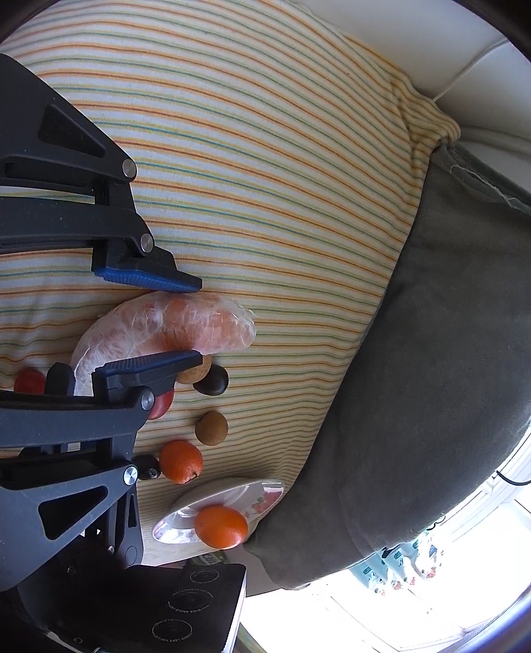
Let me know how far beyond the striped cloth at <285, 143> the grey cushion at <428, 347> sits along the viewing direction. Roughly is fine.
65 millimetres
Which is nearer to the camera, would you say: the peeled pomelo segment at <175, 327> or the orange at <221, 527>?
the peeled pomelo segment
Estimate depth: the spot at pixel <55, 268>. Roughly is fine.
87 millimetres
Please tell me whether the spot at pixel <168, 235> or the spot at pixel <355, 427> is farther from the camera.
the spot at pixel <355, 427>
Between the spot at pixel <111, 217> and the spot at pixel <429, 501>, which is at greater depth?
the spot at pixel <429, 501>
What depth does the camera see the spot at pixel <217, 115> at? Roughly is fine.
92 millimetres
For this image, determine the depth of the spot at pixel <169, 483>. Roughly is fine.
202 millimetres
